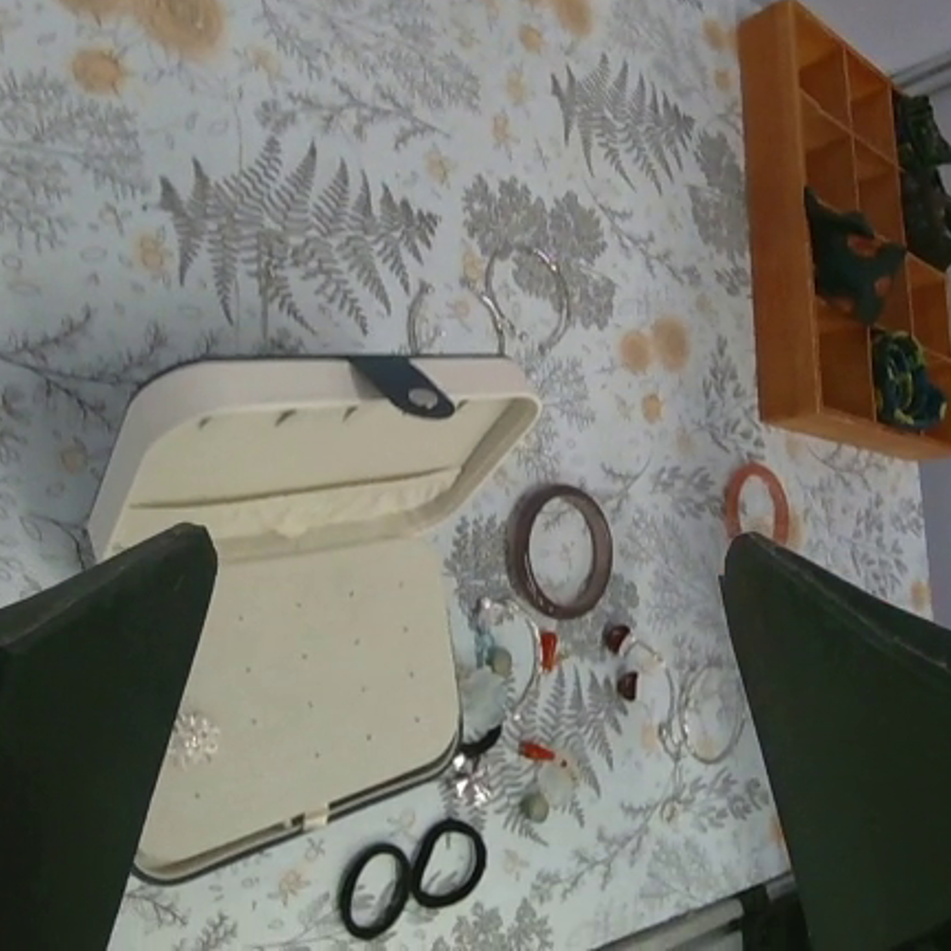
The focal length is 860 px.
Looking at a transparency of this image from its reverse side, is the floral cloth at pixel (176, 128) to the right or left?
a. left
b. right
b. right

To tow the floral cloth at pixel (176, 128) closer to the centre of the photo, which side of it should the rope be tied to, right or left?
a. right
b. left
a. right

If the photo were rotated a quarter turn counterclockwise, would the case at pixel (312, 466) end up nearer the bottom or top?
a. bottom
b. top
a. bottom

